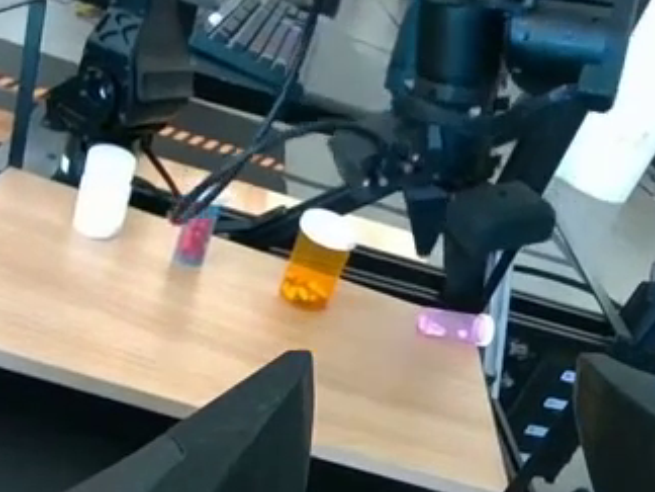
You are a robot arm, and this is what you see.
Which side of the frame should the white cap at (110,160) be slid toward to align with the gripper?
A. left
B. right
B
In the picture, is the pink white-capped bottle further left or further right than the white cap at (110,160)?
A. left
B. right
B
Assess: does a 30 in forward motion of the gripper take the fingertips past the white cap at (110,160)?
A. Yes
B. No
A
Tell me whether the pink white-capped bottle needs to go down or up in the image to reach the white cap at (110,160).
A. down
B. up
B
